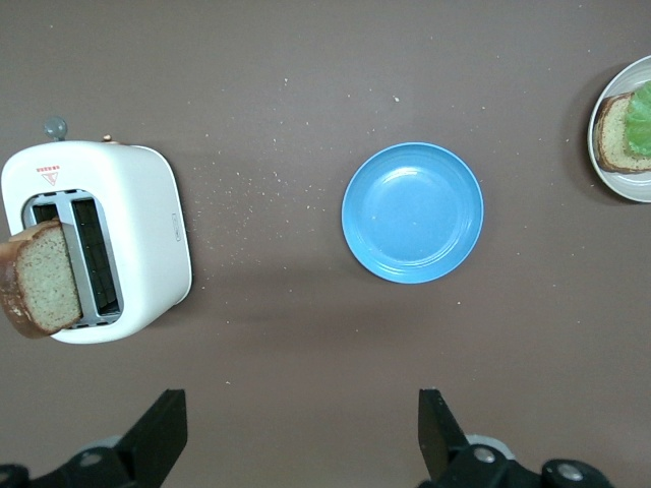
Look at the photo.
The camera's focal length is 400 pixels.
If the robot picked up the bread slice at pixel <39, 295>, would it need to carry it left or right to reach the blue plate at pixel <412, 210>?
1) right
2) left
1)
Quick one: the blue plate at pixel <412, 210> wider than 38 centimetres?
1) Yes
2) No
2)
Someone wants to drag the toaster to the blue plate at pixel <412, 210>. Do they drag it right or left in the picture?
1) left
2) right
2)
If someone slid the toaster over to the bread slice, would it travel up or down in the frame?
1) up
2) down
2)
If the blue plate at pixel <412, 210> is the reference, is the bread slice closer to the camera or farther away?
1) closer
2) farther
1)
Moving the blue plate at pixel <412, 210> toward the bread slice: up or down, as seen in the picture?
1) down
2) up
1)
